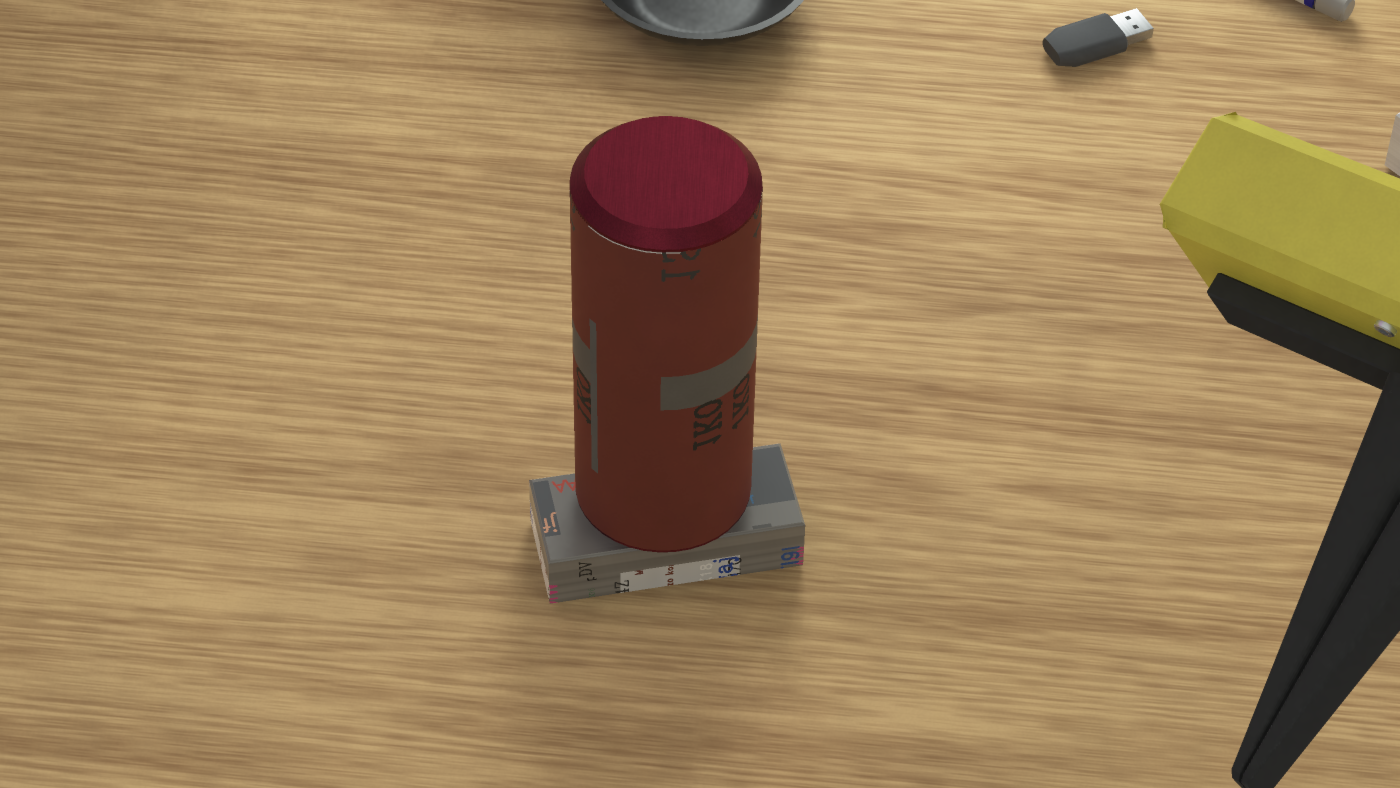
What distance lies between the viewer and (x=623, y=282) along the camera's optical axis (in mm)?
918

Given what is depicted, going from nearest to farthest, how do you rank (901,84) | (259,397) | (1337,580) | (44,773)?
(1337,580), (44,773), (259,397), (901,84)

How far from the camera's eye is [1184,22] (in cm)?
120.2

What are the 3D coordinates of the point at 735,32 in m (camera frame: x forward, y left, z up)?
(1.168, -0.012, 0.125)

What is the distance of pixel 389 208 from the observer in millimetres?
1131

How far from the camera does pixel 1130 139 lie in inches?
45.65

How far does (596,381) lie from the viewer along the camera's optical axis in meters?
0.955

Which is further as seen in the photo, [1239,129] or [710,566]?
[710,566]

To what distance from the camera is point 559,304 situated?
1101mm

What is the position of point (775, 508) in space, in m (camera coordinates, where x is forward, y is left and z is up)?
(1.016, -0.023, -0.035)

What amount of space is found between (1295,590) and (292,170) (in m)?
0.367

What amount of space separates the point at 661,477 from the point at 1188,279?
231mm

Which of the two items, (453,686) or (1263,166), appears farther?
(453,686)

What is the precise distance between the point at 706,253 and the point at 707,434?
0.241 feet

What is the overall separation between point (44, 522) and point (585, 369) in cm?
19.1

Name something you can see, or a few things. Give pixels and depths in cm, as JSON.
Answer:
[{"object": "can", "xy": [664, 330], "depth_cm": 92.8}]

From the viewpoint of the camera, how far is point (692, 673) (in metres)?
0.998

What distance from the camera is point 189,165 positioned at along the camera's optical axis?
1.144 meters
